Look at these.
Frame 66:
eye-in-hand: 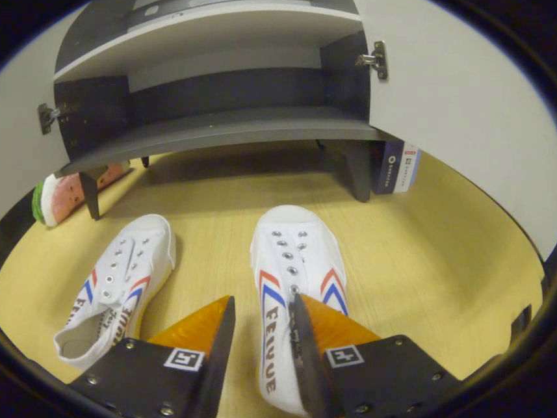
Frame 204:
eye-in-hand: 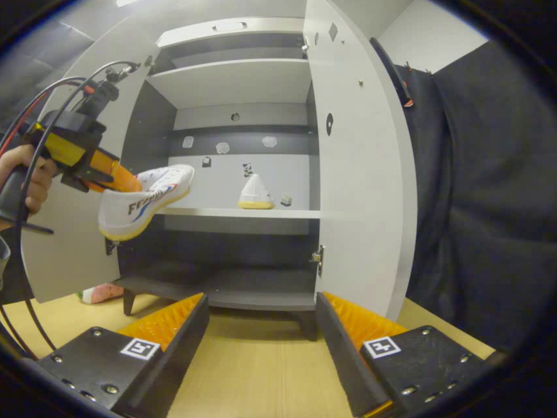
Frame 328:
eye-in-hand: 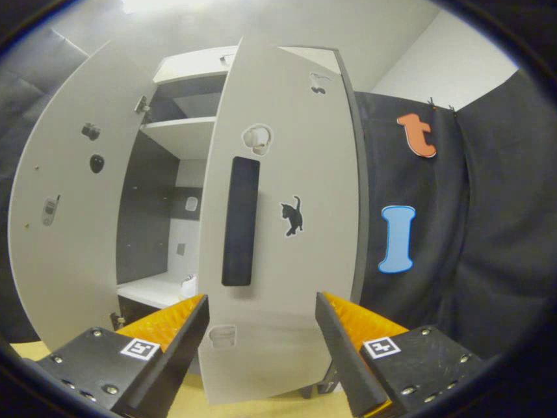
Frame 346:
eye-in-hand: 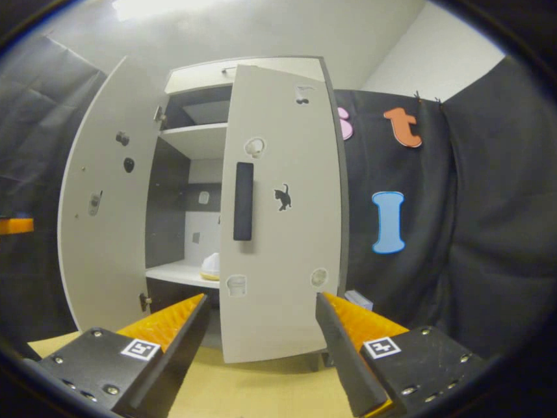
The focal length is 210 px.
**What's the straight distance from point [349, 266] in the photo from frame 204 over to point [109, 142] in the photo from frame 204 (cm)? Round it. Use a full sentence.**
The direct distance between point [349, 266] in the photo from frame 204 and point [109, 142] in the photo from frame 204 works out to 53 cm.

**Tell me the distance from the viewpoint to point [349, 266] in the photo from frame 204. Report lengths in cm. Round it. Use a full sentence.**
The camera is separated from point [349, 266] in the photo from frame 204 by 22 cm.

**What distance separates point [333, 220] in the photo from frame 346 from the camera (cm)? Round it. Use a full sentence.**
Along the camera's viewing axis, point [333, 220] in the photo from frame 346 is 42 cm out.

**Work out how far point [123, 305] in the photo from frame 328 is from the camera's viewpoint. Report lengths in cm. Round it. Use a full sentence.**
Relative to the camera, point [123, 305] in the photo from frame 328 sits at a depth of 34 cm.

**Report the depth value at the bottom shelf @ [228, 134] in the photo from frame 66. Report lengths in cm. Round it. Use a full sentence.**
The scene depth at the bottom shelf @ [228, 134] in the photo from frame 66 is 20 cm.

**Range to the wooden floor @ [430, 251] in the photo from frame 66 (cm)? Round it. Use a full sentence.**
The wooden floor @ [430, 251] in the photo from frame 66 is at a depth of 21 cm.

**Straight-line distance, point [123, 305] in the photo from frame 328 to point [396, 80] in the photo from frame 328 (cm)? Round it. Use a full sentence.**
The distance separating point [123, 305] in the photo from frame 328 and point [396, 80] in the photo from frame 328 is roughly 260 cm.

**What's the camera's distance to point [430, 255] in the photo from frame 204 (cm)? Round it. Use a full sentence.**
The distance from the camera to point [430, 255] in the photo from frame 204 is 81 cm.

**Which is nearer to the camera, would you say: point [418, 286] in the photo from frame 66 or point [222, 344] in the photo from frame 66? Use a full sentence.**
Of point [418, 286] in the photo from frame 66 and point [222, 344] in the photo from frame 66, the lower depth value goes to point [222, 344] in the photo from frame 66.

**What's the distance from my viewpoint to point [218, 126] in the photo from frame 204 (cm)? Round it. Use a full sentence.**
The scene depth at point [218, 126] in the photo from frame 204 is 67 cm.

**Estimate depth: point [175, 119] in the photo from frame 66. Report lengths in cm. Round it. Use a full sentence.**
The z-distance from the camera to point [175, 119] in the photo from frame 66 is 36 cm.

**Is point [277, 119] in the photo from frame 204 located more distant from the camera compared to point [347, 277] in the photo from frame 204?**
Yes.

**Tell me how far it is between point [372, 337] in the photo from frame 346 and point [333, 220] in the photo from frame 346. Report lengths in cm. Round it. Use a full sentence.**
Going straight from point [372, 337] in the photo from frame 346 to point [333, 220] in the photo from frame 346 covers 35 cm.

